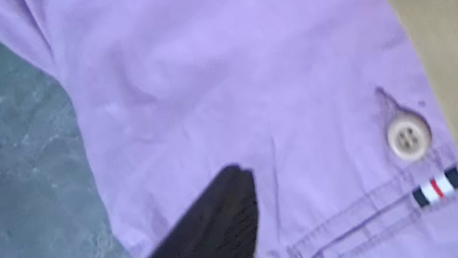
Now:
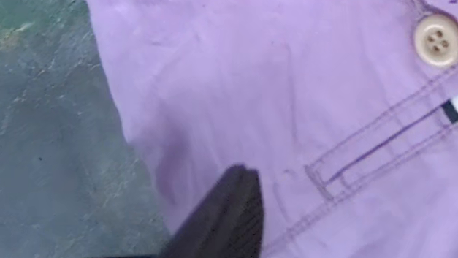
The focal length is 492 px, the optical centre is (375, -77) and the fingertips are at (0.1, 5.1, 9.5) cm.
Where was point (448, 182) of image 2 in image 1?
out of view
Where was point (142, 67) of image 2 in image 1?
[131, 164]
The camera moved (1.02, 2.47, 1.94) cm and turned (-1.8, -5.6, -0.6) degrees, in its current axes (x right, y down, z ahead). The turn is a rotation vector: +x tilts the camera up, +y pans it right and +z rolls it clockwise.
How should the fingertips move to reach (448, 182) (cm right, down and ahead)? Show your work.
Same point in image 1: out of view, so can't triangulate
Depth by eye ~ 15.6 cm
Right of the camera ~ 2.3 cm
Down from the camera ~ 7.7 cm
From the fingertips = (right, down, depth) - fingertips = (2.3, 7.7, 15.6) - (0.1, 5.1, 9.5) = (2.2, 2.6, 6.1) cm
Is that point where the fingertips would close? no
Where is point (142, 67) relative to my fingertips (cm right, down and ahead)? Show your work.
Same point in image 1: (131, 164)
Lens distortion: small, but non-square pixels can throw off triangulation
Depth by eye ~ 18.9 cm
Right of the camera ~ -9.0 cm
Down from the camera ~ 5.2 cm
From the fingertips = (right, down, depth) - fingertips = (-9.0, 5.2, 18.9) - (0.1, 5.1, 9.5) = (-9.1, 0.1, 9.4) cm
Is that point where the fingertips would close? no
